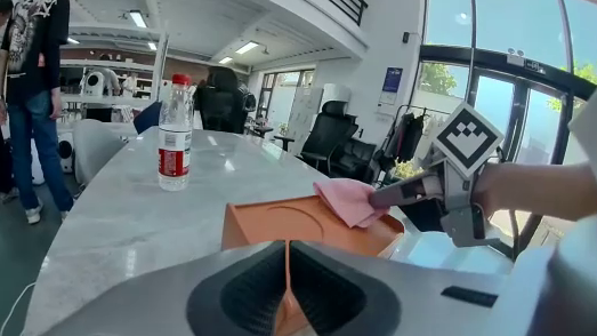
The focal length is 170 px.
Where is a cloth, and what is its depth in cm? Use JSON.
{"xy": [345, 201], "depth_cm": 25.6}
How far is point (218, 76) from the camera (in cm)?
115.9
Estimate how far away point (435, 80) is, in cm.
222.2
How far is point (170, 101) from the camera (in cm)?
26.6
